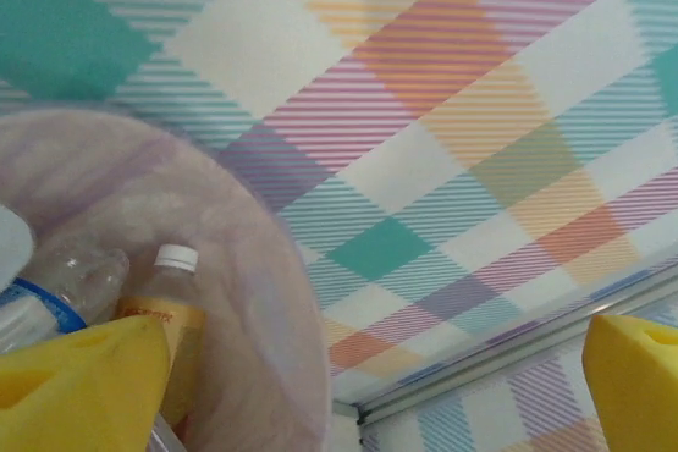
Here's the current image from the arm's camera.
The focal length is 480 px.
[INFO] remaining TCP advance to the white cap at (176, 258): 23.1 cm
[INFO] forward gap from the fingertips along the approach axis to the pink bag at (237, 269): 23.6 cm
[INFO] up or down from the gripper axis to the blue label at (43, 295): down
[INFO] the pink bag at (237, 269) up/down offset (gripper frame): 17.2 cm down
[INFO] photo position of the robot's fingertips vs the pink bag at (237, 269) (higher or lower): lower
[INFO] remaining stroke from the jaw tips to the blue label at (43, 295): 13.6 cm
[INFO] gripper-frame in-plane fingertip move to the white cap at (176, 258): 15.1 cm to the left, 15.8 cm down
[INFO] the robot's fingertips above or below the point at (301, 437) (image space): above
